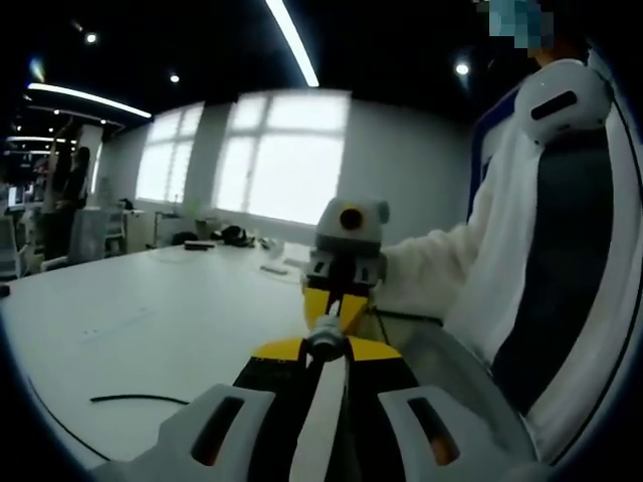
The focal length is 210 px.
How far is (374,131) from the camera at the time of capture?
7.307ft

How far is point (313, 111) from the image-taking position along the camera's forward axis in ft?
7.59

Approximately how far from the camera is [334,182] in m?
2.40

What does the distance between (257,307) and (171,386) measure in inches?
17.19

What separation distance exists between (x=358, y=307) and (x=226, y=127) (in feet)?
10.57

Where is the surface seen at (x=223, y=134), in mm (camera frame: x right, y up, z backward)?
(-1443, 1551, -2512)

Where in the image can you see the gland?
[327, 339]

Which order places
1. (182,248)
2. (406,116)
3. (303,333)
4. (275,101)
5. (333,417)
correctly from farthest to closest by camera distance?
(275,101)
(406,116)
(182,248)
(303,333)
(333,417)

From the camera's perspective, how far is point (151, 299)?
51.7 centimetres

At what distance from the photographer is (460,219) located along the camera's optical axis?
2.17 meters

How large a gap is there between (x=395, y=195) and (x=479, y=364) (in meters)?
2.32

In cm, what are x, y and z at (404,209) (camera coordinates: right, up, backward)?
(90.9, 37.9, -229.2)

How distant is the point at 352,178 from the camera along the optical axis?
2345mm

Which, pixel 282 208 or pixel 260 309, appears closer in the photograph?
pixel 260 309

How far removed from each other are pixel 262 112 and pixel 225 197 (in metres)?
1.26

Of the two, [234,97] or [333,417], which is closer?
[333,417]

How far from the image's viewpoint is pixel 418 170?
7.236 feet

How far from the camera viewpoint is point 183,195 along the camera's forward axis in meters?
2.71
